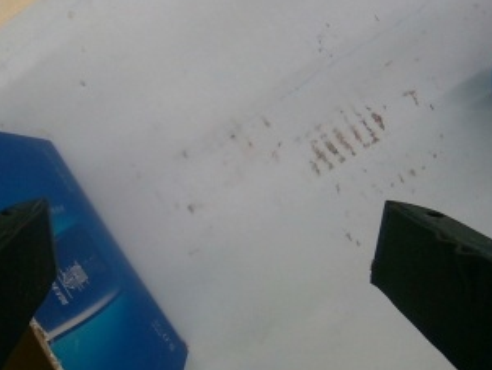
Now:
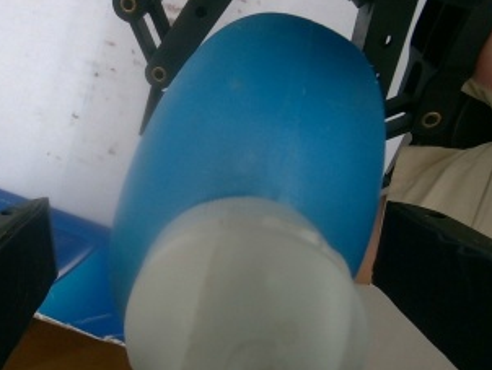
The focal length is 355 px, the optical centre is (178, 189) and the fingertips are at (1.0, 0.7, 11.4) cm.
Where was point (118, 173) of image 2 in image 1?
[182, 232]
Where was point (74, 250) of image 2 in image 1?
[104, 284]
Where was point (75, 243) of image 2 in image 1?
[107, 276]
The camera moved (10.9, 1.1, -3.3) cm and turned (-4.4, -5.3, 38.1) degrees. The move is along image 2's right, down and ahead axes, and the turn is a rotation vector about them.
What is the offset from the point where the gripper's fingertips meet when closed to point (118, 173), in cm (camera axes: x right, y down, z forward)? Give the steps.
In image 1: (182, 232)
Lens distortion: small
Corrected for the turn = (182, 232) rotated by (4.4, 5.3, -38.1) degrees = (230, 185)
Shift in x = 230 - 118 = 112 px
Pixels from centre = 230 - 178 = 52 px
Depth = (focal length * move right - pixels from centre * move ahead) / shift = (355 * 10.9 - 52 * (-3.3)) / 112 = (3869.5 - (-171.6)) / 112 = 4041.1 / 112 = 36.1 cm
Right of the camera = (x - centre x) * depth / focal length = (118 - 178) * 36.1 / 355 = -6.1 cm
Down from the camera = (y - centre y) * depth / focal length = (173 - 189) * 36.1 / 355 = -1.6 cm
From the fingertips = (right, down, depth) - fingertips = (-6.1, -1.6, 36.1) - (1.0, 0.7, 11.4) = (-7.1, -2.3, 24.7) cm
Between the fingers? no
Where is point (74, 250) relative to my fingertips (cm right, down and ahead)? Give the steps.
In image 1: (104, 284)
Lens distortion: small
Corrected for the turn = (104, 284) rotated by (4.4, 5.3, -38.1) degrees = (200, 271)
Shift in x = 200 - 74 = 126 px
Pixels from centre = 200 - 178 = 22 px
Depth = (focal length * move right - pixels from centre * move ahead) / shift = (355 * 10.9 - 22 * (-3.3)) / 126 = (3869.5 - (-72.6)) / 126 = 3942.1 / 126 = 31.3 cm
Right of the camera = (x - centre x) * depth / focal length = (74 - 178) * 31.3 / 355 = -9.2 cm
Down from the camera = (y - centre y) * depth / focal length = (250 - 189) * 31.3 / 355 = 5.4 cm
From the fingertips = (right, down, depth) - fingertips = (-9.2, 5.4, 31.3) - (1.0, 0.7, 11.4) = (-10.2, 4.7, 19.9) cm
Between the fingers? no
